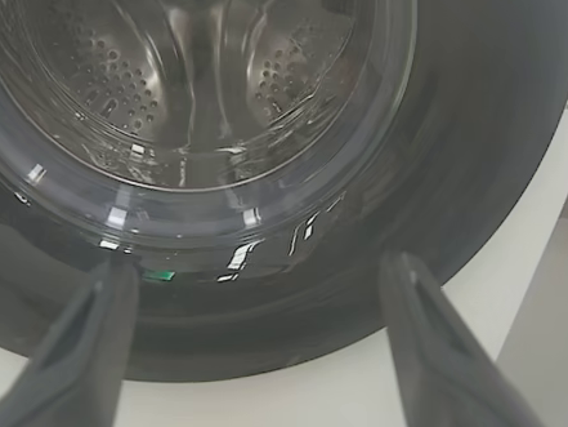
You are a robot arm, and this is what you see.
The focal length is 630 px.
Give the depth of the steel drum at column 173, row 58 relative to the camera. Measure in cm. Round it. 44
Give me the range from the camera to the spot at column 107, row 19. Measure in cm. Round it. 42
Which one's further back, the spot at column 523, row 164 or the spot at column 559, row 201? spot at column 559, row 201
Estimate how far the steel drum at column 173, row 58 lies from the spot at column 523, row 164 in the physical scene. Measure in cm. Round it. 25
Is the spot at column 14, row 161 nearer than 27 cm to the camera or not? Reply YES or NO. NO
